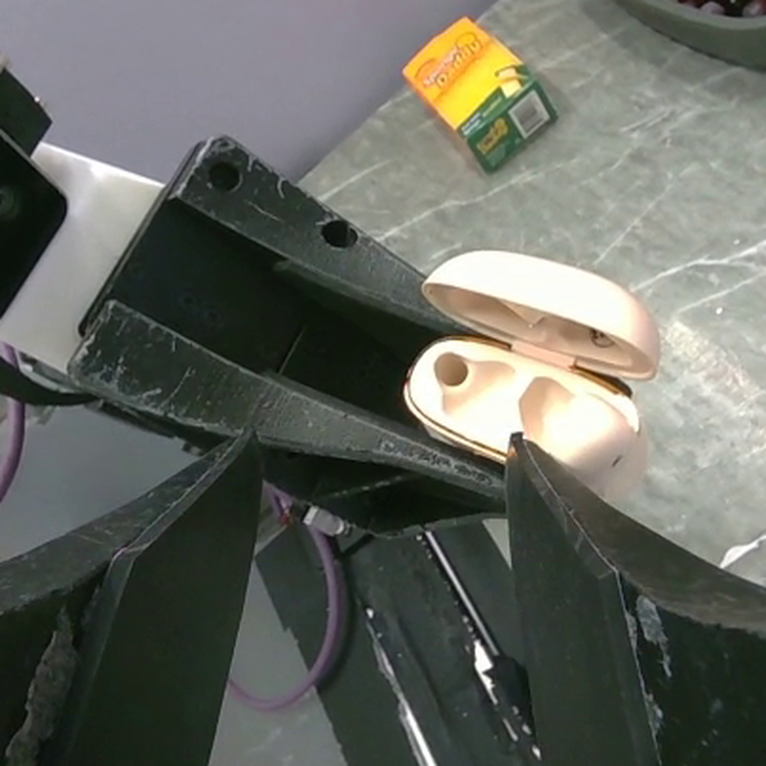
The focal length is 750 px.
What's the span of the lid at pixel <521, 299> along its longest direction? 5cm.
Need depth of the small cream charging case at pixel <569, 331> from the camera. 16cm.
